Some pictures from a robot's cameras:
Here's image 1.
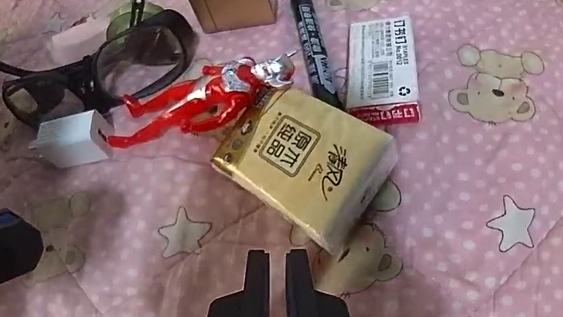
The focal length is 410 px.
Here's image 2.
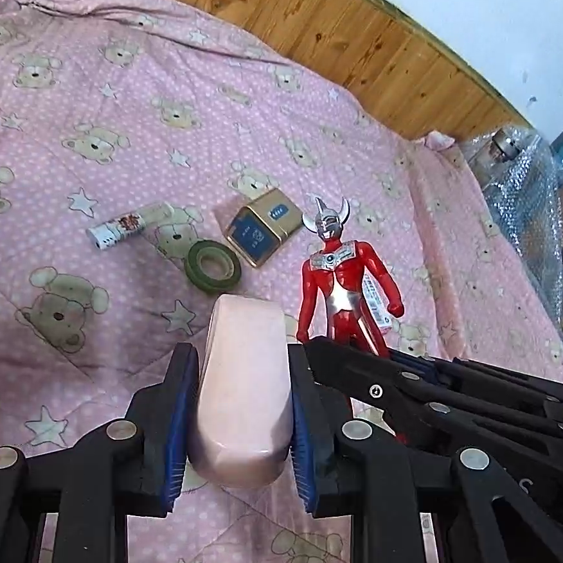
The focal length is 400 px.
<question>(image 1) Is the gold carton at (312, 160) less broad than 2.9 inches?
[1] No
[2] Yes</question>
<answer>2</answer>
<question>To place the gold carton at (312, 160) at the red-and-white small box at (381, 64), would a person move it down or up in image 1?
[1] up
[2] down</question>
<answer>1</answer>
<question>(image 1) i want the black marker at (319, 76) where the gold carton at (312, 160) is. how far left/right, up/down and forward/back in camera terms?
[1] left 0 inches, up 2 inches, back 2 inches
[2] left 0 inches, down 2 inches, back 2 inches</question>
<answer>2</answer>
